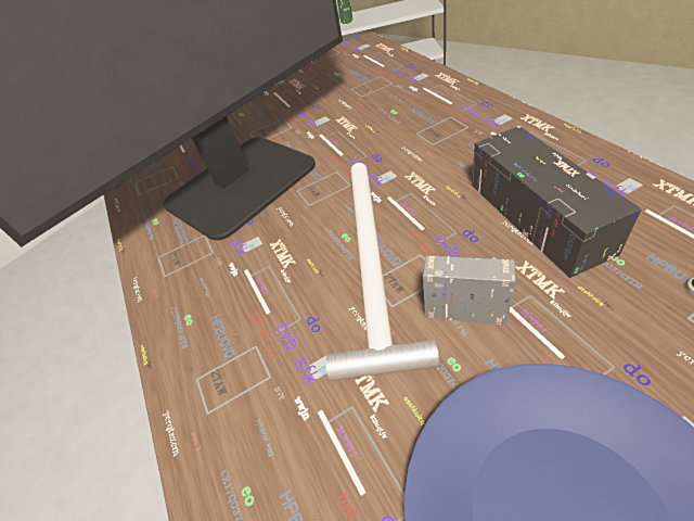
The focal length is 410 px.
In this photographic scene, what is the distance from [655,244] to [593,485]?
0.29 meters

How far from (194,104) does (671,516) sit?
656 millimetres

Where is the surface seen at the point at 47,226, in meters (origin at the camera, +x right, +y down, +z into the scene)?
(-0.356, -0.041, 0.492)

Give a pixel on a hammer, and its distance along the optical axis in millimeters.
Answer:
(375, 306), 449 millimeters

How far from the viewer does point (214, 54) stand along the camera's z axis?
560 mm

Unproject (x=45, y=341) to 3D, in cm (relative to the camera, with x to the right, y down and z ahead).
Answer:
(-131.6, 35.2, 180.5)

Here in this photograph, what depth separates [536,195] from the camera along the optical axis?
45.9cm

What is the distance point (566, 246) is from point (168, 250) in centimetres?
52.5

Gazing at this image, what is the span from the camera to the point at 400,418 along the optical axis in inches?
15.38

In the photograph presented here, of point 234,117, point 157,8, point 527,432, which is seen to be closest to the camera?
point 527,432

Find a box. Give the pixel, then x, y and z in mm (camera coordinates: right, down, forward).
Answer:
(468, 289), at (119, 28, 404)

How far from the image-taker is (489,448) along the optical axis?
1.168 feet

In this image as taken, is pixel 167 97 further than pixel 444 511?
Yes

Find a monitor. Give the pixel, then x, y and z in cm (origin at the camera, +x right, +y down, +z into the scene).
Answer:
(145,102), at (-25.2, -19.8, 51.9)

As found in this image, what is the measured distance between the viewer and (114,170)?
1.717ft

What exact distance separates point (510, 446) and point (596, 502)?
0.07 metres

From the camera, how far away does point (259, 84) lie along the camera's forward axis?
632 millimetres

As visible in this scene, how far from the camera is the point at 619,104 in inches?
87.58

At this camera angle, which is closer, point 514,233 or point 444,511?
point 444,511

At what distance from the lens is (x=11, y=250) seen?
2206mm
